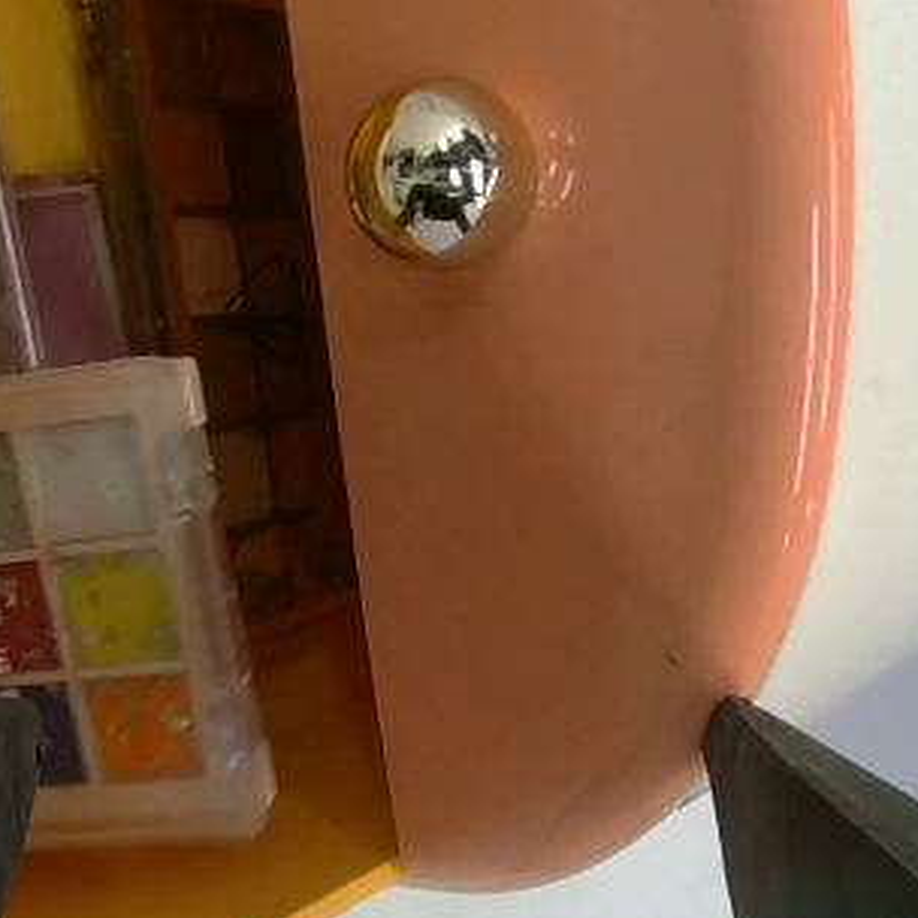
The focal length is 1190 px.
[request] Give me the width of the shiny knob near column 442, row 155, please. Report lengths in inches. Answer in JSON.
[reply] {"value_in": 1.0}
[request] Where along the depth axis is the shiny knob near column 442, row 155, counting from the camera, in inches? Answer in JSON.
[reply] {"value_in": 5.7}
